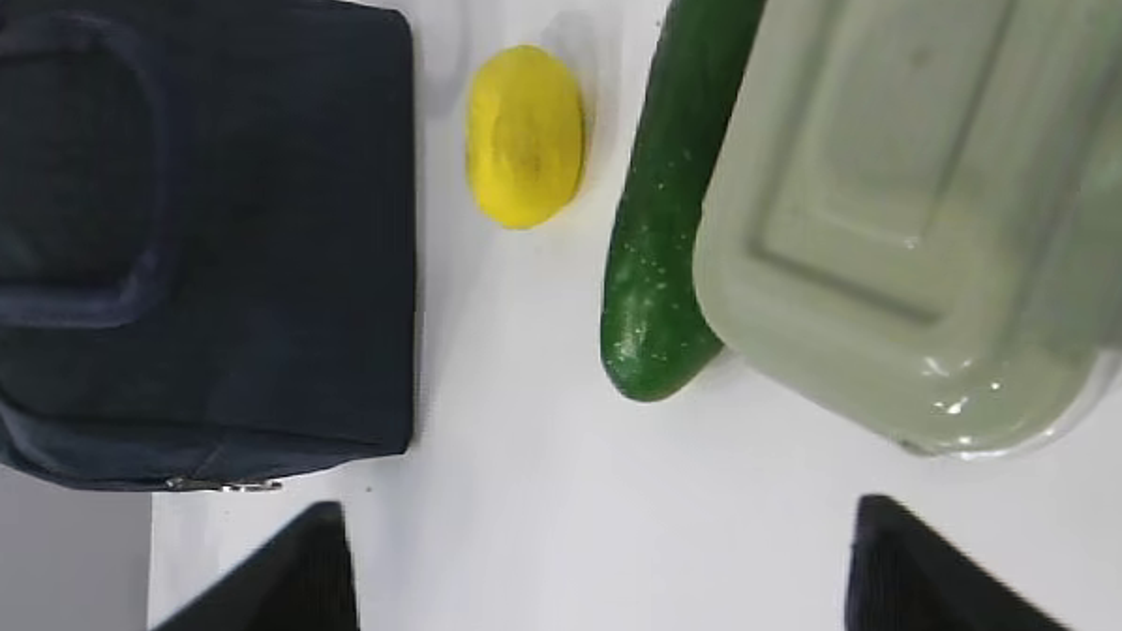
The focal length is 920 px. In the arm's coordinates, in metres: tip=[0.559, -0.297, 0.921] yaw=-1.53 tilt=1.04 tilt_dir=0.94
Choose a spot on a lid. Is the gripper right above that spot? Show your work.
Lid: at (944, 203)
Spot straight below the gripper: (1084, 533)
Gap right in the picture ≈ 0.006 m (measured parallel to the ground, though from here the point appears left of the landing spot)
Gap up in the picture ≈ 0.063 m
Picture right, in the arm's axes = (cos(yaw), sin(yaw)) = (cos(-1.53), sin(-1.53)) = (0.041, -0.999)
Picture up, in the arm's axes = (-sin(yaw), cos(yaw)) = (0.999, 0.041)
Move = gap right × picture right + gap up × picture up = 0.006 × (0.041, -0.999) + 0.063 × (0.999, 0.041) = (0.063, -0.003) m
Goal = tip + move = (0.559, -0.297) + (0.063, -0.003) = (0.622, -0.300) m
Length of the move = √(0.063² + (-0.003)²) = 0.063 m
Lined up (within 0.02 m)? 0.063 ≥ 0.02, so no
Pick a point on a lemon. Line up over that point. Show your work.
Lemon: at (528, 100)
Spot straight below the gripper: (1084, 533)
Gap right in the picture ≈ -0.170 m
Gap up in the picture ≈ 0.152 m
Picture right, in the arm's axes = (cos(yaw), sin(yaw)) = (cos(-1.53), sin(-1.53)) = (0.041, -0.999)
Picture up, in the arm's axes = (-sin(yaw), cos(yaw)) = (0.999, 0.041)
Move = gap right × picture right + gap up × picture up = -0.170 × (0.041, -0.999) + 0.152 × (0.999, 0.041) = (0.145, 0.176) m
Goal = tip + move = (0.559, -0.297) + (0.145, 0.176) = (0.704, -0.121) m
Length of the move = √(0.145² + 0.176²) = 0.228 m
Lined up before moving (within 0.02 m)? 0.228 ≥ 0.02, so no
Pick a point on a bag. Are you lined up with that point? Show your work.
Bag: at (207, 130)
Spot straight below the gripper: (1084, 533)
Gap right in the picture ≈ -0.299 m
Gap up in the picture ≈ 0.163 m
Picture right, in the arm's axes = (cos(yaw), sin(yaw)) = (cos(-1.53), sin(-1.53)) = (0.041, -0.999)
Picture up, in the arm's axes = (-sin(yaw), cos(yaw)) = (0.999, 0.041)
Move = gap right × picture right + gap up × picture up = -0.299 × (0.041, -0.999) + 0.163 × (0.999, 0.041) = (0.151, 0.305) m
Goal = tip + move = (0.559, -0.297) + (0.151, 0.305) = (0.710, 0.008) m
Length of the move = √(0.151² + 0.305²) = 0.340 m
Lined up (within 0.02 m)? 0.340 ≥ 0.02, so no
